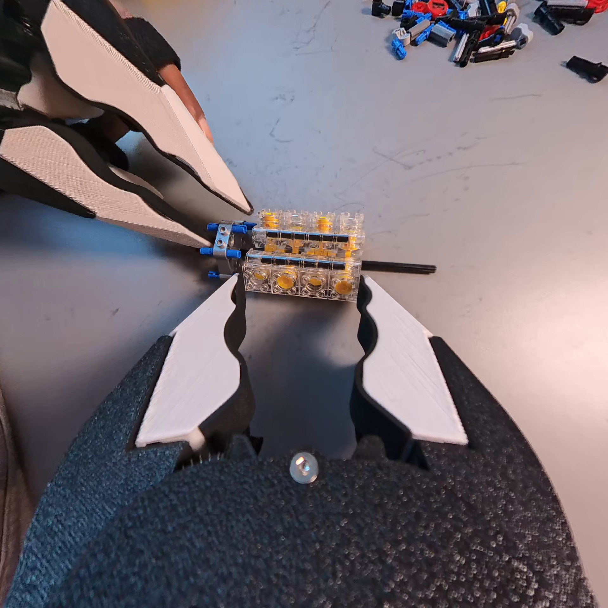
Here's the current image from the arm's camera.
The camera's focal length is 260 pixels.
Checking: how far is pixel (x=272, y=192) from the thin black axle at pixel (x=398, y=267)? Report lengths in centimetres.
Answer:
~10.1 centimeters
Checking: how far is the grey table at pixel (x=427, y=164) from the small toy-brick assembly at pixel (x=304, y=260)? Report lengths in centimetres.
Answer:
~11.1 centimeters
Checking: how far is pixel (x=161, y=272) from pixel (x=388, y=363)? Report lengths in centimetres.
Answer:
~16.4 centimeters
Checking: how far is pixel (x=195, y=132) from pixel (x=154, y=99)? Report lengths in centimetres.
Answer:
~1.9 centimeters
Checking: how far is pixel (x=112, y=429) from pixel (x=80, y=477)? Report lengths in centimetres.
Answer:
~1.0 centimeters
